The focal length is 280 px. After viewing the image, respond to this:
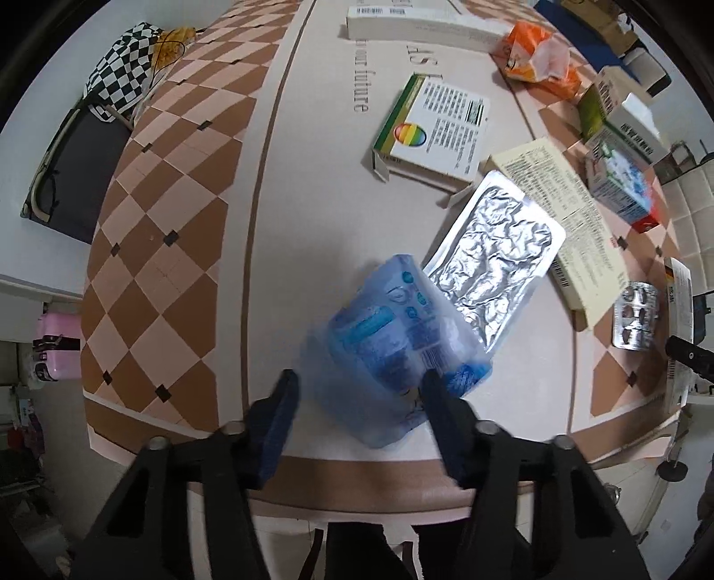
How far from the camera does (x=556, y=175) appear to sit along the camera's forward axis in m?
0.170

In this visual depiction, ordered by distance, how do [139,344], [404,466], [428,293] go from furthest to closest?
[139,344] > [404,466] > [428,293]

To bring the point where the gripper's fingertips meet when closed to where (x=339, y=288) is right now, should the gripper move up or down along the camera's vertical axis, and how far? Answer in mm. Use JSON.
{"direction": "up", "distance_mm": 44}

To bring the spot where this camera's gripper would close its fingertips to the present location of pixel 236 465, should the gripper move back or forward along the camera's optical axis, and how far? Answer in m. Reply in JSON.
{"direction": "back", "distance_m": 0.069}

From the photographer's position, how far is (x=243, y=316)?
0.601 feet

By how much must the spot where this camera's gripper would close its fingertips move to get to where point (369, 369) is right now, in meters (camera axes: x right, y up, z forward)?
(0.008, 0.001, 0.002)

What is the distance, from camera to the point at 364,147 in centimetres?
19.8

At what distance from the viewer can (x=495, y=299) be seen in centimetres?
15.7

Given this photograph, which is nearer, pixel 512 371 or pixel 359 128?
pixel 512 371

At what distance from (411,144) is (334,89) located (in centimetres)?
11.7

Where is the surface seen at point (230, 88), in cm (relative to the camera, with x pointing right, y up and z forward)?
(-14.3, 24.7, 21.9)

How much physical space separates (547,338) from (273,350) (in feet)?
0.665

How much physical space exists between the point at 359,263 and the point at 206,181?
0.158 meters

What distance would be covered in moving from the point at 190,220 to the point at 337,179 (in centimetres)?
12.9

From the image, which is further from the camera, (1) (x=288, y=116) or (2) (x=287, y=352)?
(1) (x=288, y=116)

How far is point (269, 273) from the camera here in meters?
0.187

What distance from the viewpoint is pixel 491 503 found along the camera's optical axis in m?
0.045

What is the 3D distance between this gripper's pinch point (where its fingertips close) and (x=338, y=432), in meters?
0.060

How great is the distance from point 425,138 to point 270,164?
12.7 centimetres

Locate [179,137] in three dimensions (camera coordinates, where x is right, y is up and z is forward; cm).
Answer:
(-19.1, 17.9, 21.2)

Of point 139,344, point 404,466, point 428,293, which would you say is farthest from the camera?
point 139,344

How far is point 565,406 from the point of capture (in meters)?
0.160

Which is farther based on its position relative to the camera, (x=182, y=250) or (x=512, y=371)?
(x=182, y=250)

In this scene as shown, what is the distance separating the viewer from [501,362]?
0.551 ft

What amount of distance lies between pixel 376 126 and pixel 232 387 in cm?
23.9

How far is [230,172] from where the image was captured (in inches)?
7.88

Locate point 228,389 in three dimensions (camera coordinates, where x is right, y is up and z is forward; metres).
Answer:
(-0.091, -0.063, 0.176)
